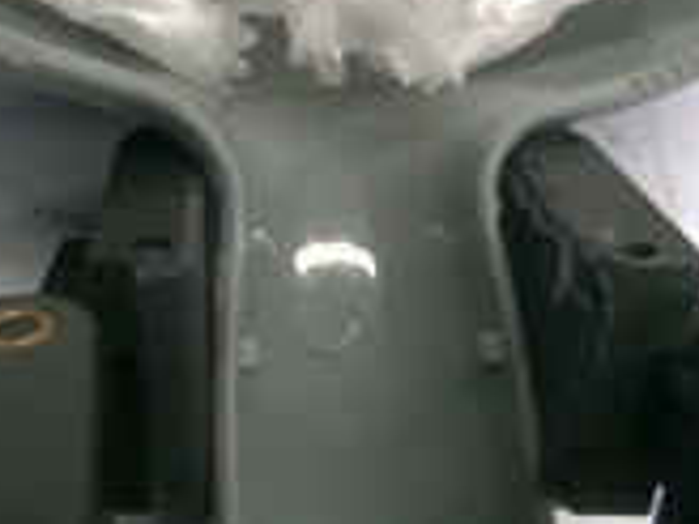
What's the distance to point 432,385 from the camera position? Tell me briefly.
That's 8.6 cm.
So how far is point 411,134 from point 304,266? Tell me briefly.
Roughly 1.9 cm.
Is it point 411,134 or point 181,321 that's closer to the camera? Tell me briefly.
Going with point 181,321.
